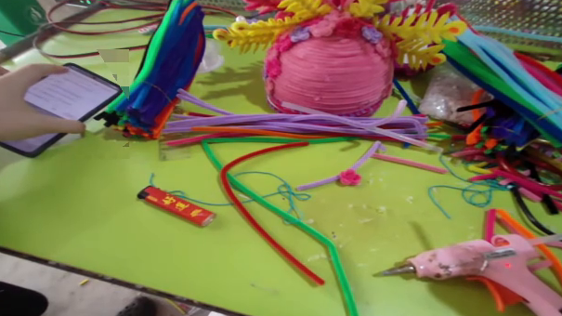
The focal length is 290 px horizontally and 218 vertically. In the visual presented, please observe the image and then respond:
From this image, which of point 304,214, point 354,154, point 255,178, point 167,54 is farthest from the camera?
point 167,54

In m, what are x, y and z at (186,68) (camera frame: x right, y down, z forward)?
(-0.123, -0.150, 0.419)

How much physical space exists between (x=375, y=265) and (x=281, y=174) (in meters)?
0.152

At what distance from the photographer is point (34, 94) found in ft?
1.220

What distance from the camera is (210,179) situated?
0.312 m

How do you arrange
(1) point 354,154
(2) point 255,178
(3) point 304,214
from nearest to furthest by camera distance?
(3) point 304,214 < (2) point 255,178 < (1) point 354,154

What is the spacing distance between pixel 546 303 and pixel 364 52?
33.9cm

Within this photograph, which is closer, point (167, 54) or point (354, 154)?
point (354, 154)

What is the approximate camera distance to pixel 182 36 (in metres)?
0.423

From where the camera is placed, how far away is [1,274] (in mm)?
1002

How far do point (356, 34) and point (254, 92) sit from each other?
6.33 inches

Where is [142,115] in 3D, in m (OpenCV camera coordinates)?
(-0.148, -0.056, 0.329)

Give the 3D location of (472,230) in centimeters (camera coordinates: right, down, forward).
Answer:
(18.5, 9.2, 26.5)

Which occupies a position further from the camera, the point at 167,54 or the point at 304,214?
the point at 167,54

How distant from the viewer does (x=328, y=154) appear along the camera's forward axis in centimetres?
34.4

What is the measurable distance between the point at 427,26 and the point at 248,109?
22.5cm

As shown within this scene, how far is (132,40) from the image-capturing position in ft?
1.836

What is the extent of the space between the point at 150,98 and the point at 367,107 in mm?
253

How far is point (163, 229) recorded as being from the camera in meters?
0.260

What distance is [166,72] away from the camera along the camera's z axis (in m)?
0.381

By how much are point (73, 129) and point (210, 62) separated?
0.825ft

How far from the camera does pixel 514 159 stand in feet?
1.099
